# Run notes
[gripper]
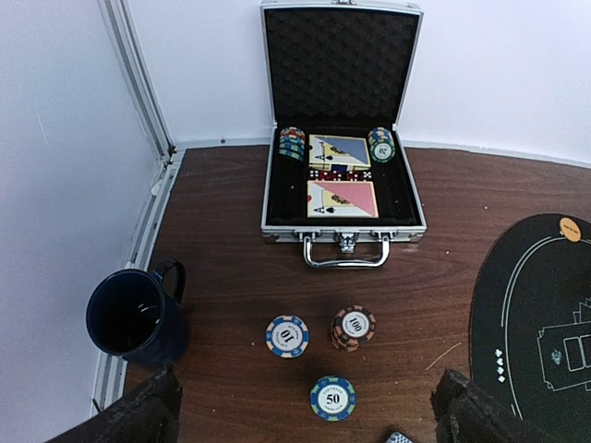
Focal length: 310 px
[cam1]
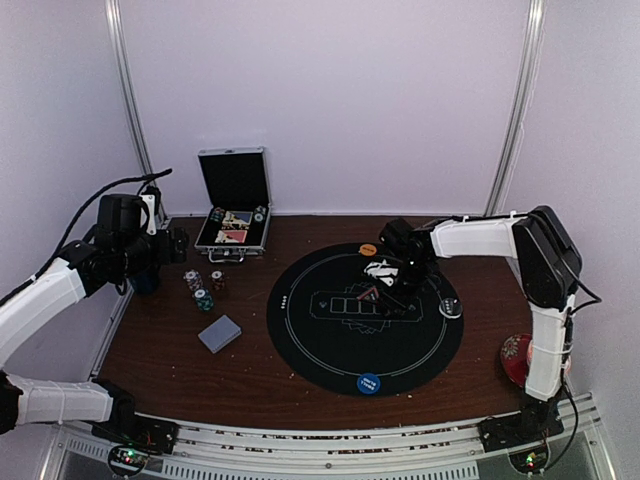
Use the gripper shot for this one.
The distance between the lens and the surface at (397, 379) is 296 millimetres.
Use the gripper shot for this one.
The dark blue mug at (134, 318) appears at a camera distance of 315 millimetres.
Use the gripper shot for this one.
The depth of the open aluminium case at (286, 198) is 408 millimetres.
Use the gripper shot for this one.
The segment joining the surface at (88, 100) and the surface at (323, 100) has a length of 340 millimetres.
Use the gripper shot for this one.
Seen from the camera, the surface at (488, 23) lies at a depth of 337 millimetres.
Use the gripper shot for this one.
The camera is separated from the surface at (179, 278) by 322 millimetres.
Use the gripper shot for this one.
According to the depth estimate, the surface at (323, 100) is 447 millimetres from the camera.
